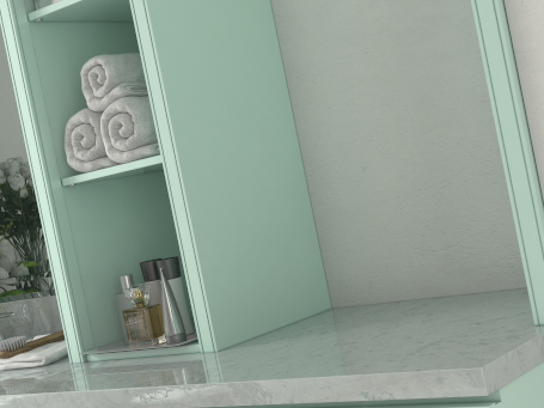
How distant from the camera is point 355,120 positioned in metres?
2.55

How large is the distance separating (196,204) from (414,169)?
520 millimetres

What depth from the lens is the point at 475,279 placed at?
241cm

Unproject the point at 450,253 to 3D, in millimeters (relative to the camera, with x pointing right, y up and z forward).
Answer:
(413, -114, 2442)

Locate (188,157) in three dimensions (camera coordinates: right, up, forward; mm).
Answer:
(-184, 103, 2354)

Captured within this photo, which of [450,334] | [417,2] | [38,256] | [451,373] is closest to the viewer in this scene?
[451,373]

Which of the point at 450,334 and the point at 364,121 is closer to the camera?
the point at 450,334

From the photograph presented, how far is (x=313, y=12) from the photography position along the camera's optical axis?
259cm

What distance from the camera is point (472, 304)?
88.7 inches

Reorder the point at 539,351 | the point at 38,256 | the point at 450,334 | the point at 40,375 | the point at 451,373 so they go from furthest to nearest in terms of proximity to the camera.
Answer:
1. the point at 38,256
2. the point at 40,375
3. the point at 450,334
4. the point at 539,351
5. the point at 451,373

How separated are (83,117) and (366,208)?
28.2 inches

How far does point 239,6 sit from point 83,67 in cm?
40

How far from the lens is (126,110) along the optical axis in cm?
248

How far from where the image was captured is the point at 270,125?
8.51 ft

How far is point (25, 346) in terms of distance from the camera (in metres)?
2.85

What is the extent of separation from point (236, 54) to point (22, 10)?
0.55 metres

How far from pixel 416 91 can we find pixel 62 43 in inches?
36.2

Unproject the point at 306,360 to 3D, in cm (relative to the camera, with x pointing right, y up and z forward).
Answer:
(7, -29, 199)

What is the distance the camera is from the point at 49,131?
264 centimetres

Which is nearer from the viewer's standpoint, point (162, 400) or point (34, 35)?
point (162, 400)

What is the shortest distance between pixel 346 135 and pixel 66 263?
753mm

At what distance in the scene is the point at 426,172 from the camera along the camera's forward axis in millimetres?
2452

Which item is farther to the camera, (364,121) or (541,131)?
(364,121)
